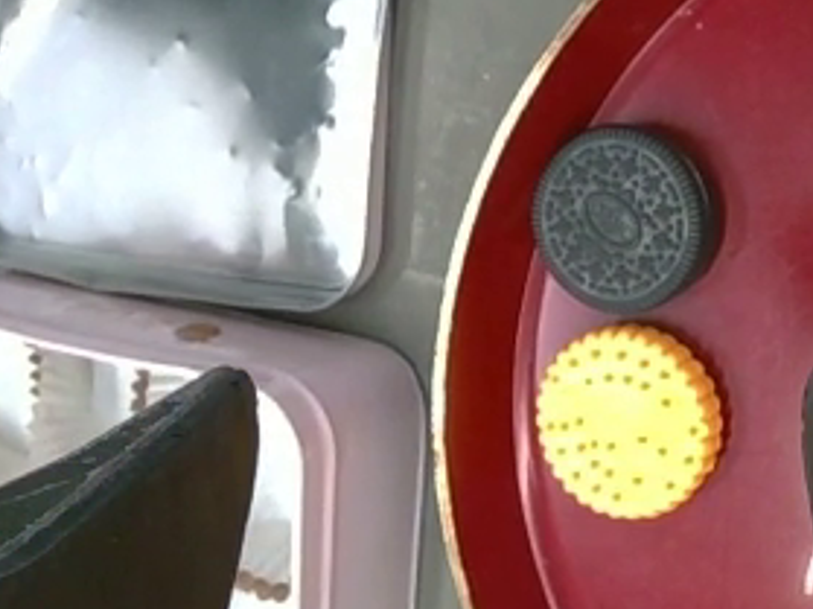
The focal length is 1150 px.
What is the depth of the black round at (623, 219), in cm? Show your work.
Actual size ≈ 4.5 cm
Endpoints: (558, 155), (688, 284)
Apparent size = √((688 − 558)² + (284 − 155)²) = 183 px
Distance = focal length × actual size / apparent size = 1150 × 4.5 / 183 = 28.3 cm
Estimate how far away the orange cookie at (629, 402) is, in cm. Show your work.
Actual size ≈ 4.7 cm
Endpoints: (629, 327), (629, 517)
Apparent size = 517 − 327 = 190 px
Distance = focal length × actual size / apparent size = 1150 × 4.7 / 190 = 28.4 cm
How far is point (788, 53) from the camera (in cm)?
26.7
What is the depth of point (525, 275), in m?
0.298
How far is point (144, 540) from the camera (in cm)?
10.6
